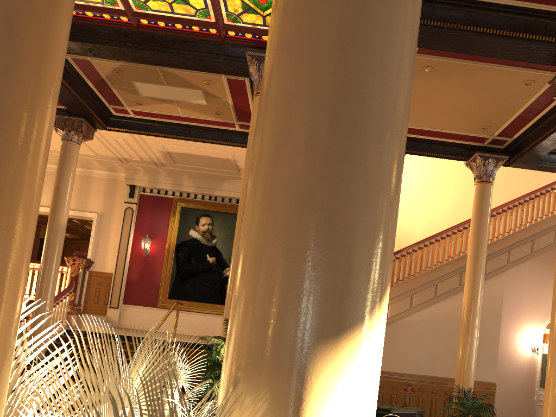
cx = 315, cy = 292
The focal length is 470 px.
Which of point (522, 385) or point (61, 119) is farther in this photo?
point (522, 385)

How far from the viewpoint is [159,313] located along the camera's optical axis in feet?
47.3

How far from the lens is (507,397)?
15.0 meters

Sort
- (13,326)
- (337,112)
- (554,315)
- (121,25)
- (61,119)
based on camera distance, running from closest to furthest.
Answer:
(337,112) < (13,326) < (554,315) < (121,25) < (61,119)

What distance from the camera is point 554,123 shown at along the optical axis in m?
7.99

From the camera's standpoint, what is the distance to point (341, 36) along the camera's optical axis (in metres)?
0.94

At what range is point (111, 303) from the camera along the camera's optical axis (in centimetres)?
1425

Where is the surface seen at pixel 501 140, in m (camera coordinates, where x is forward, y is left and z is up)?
(9.31, -3.64, 2.99)

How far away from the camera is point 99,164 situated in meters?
14.2

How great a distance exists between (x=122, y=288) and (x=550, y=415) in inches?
484

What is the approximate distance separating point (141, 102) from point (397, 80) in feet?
31.9

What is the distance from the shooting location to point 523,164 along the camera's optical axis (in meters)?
9.60

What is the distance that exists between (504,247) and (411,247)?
89.4 inches

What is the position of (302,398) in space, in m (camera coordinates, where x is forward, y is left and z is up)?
(0.88, 0.02, -0.20)

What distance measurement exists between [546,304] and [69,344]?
45.1 feet

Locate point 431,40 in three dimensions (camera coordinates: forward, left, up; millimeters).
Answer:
(5981, -1428, 3188)

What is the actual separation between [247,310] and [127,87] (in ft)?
30.8

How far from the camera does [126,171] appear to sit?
14.3 meters

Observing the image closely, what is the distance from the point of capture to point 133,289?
47.3ft

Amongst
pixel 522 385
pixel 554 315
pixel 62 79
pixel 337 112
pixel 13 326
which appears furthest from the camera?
pixel 522 385

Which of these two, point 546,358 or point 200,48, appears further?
point 546,358

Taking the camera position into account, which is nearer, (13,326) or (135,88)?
(13,326)

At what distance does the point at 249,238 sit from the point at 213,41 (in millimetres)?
7077
